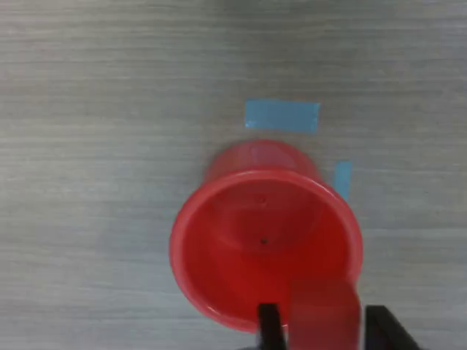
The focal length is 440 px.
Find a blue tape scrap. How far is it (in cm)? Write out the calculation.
Location: (265, 113)
Edge pixels: (245, 112), (317, 118)
Apparent size = √((317 - 245)² + (118 - 112)²) = 72 px
Physical size ≈ 4.3 cm
Depth = focal length · physical size / apparent size = 440 · 4.3 / 72 = 26.3 cm
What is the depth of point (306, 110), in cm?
26.5
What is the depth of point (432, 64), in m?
0.253
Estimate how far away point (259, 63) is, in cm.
25.6
